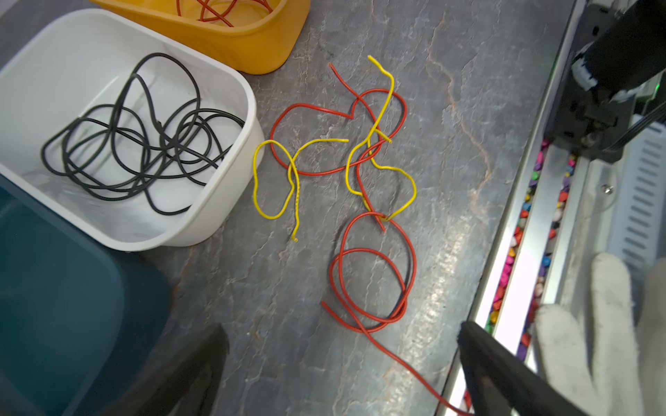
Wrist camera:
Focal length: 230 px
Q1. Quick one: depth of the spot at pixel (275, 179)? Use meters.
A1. 0.249

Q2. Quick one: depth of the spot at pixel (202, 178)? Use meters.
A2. 0.247

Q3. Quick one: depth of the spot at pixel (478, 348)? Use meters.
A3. 0.081

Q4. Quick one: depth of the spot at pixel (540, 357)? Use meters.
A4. 0.198

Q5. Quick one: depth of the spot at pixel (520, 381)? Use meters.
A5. 0.065

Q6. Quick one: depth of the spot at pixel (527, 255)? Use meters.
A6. 0.224

